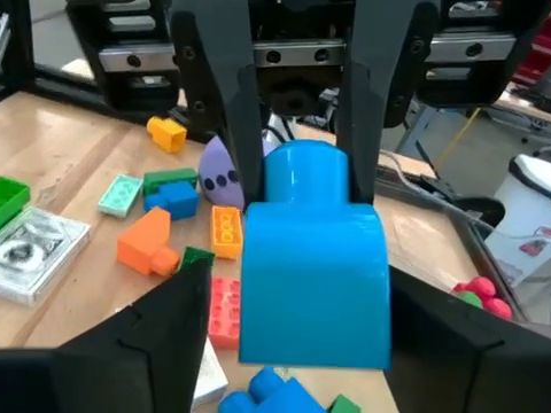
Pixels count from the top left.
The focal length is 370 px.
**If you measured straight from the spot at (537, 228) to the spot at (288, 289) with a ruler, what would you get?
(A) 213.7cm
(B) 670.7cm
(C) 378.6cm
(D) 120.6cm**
A

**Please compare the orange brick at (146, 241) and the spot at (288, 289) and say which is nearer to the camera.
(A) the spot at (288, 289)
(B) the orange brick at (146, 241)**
A

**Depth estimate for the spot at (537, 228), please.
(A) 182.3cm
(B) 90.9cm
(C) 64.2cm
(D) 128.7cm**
A

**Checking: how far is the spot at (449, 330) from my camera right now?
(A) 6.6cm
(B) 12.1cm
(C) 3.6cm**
A

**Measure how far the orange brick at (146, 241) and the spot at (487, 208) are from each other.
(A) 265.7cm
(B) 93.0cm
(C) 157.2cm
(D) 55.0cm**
D

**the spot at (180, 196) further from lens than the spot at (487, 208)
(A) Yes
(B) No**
B

